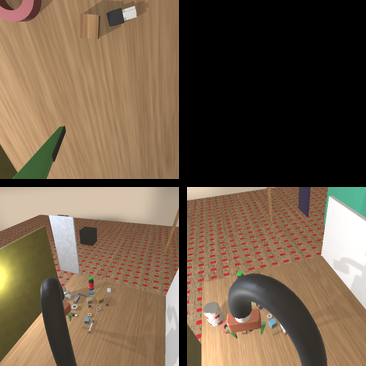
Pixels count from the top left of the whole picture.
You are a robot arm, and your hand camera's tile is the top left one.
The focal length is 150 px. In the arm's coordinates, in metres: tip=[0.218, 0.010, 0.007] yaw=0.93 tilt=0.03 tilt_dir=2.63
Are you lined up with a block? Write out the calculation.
Block: pixel (88, 26)
Spot straight below the gripper: (117, 85)
Offset right in the image ≈ -0.033 m
Offset up in the image ≈ 0.080 m
Image right, in the arm's axes = (cos(yaw), sin(yaw)) = (cos(0.93), sin(0.93)) = (0.598, 0.802)
Image up, in the arm's axes = (-sin(yaw), cos(yaw)) = (-0.802, 0.598)
Move = offset right × image right + offset up × image up = -0.033 × (0.598, 0.802) + 0.080 × (-0.802, 0.598) = (-0.084, 0.021) m
Target = tip + move = (0.218, 0.010) + (-0.084, 0.021) = (0.134, 0.031) m
Length of the move = √((-0.084)² + 0.021²) = 0.087 m
Lined up (within 0.02 m)? 0.087 ≥ 0.02, so no
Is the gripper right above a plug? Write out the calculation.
Plug: pixel (120, 15)
Spot straight below the gripper: (117, 85)
Offset right in the image ≈ 0.002 m
Offset up in the image ≈ 0.090 m
Image right, in the arm's axes = (cos(yaw), sin(yaw)) = (cos(0.93), sin(0.93)) = (0.598, 0.802)
Image up, in the arm's axes = (-sin(yaw), cos(yaw)) = (-0.802, 0.598)
Move = offset right × image right + offset up × image up = 0.002 × (0.598, 0.802) + 0.090 × (-0.802, 0.598) = (-0.071, 0.055) m
Target = tip + move = (0.218, 0.010) + (-0.071, 0.055) = (0.147, 0.065) m
Length of the move = √((-0.071)² + 0.055²) = 0.090 m
Lined up (within 0.02 m)? 0.090 ≥ 0.02, so no
